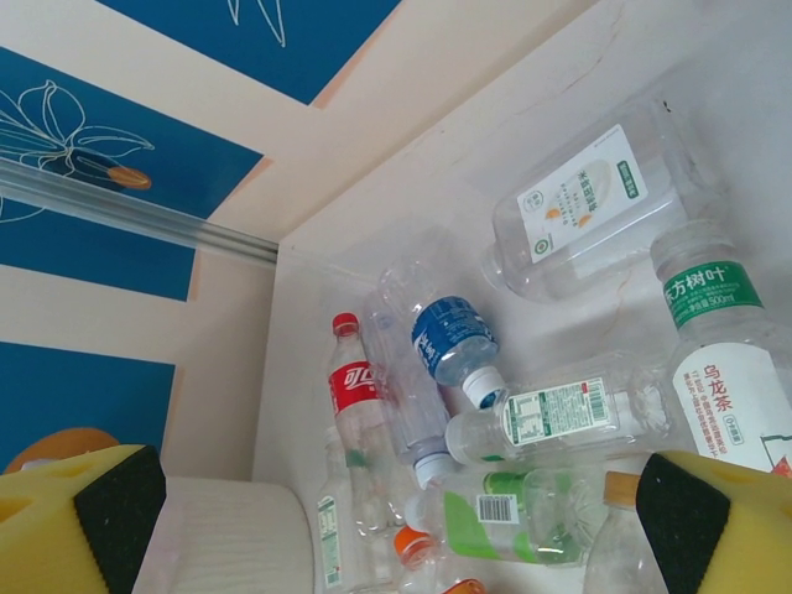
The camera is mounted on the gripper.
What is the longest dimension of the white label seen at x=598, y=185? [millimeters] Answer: 84 mm.
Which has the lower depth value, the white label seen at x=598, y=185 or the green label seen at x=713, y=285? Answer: The green label.
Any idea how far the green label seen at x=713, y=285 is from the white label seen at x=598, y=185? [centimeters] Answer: 9.7 cm.
